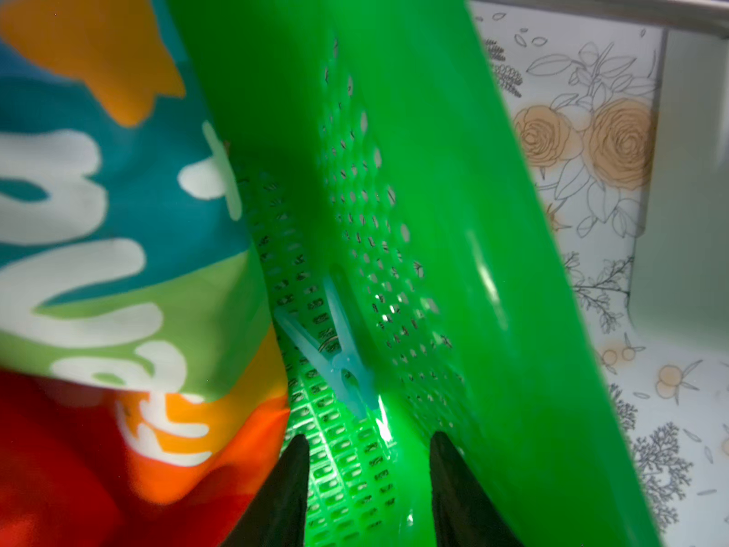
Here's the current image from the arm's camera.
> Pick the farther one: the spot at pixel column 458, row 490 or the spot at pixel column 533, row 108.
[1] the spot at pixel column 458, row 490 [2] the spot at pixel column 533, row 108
2
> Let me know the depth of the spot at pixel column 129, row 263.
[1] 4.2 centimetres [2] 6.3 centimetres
2
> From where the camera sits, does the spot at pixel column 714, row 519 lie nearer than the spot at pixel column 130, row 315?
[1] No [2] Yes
1
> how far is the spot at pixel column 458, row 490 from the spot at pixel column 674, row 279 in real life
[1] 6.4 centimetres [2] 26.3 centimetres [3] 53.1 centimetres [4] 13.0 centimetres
4
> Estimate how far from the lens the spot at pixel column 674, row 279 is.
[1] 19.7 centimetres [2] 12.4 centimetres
2
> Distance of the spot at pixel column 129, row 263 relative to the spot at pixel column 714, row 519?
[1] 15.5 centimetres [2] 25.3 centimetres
2
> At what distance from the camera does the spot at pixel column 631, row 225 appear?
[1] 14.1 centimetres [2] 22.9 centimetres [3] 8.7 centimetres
1
